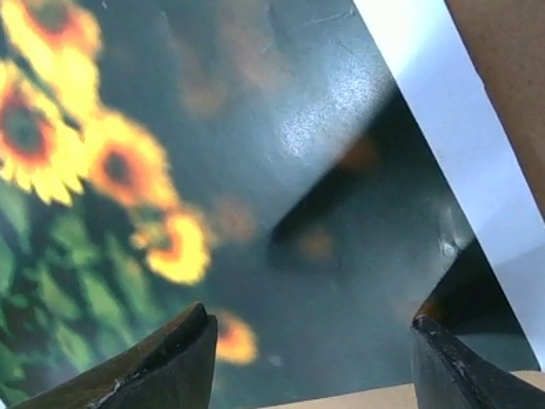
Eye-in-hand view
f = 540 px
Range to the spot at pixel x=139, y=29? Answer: ~14.4 cm
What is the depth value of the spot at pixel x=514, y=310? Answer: ~13.1 cm
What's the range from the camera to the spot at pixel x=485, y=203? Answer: ~12.2 cm
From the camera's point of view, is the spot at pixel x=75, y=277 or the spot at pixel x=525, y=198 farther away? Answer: the spot at pixel x=75, y=277
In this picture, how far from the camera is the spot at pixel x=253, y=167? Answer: ~14.9 cm
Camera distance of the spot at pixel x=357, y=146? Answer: ~13.1 cm
